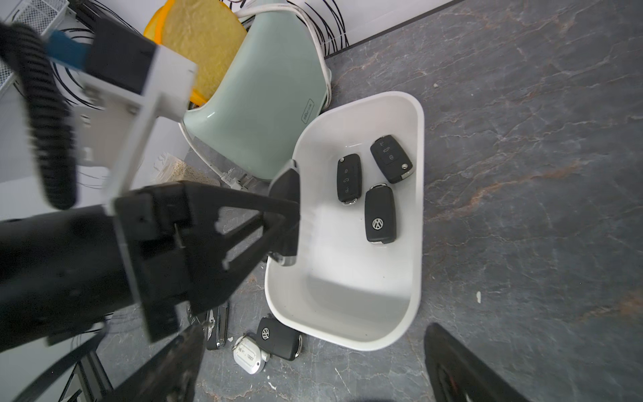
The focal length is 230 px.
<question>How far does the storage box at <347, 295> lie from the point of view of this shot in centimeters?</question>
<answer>Roughly 25.8 cm from the viewpoint.</answer>
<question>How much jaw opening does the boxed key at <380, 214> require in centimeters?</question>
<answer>That'd be about 3.4 cm.</answer>
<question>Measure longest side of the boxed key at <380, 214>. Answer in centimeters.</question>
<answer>About 6.6 cm, I think.</answer>
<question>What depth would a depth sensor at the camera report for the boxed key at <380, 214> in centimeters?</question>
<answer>About 25.7 cm from the camera.</answer>
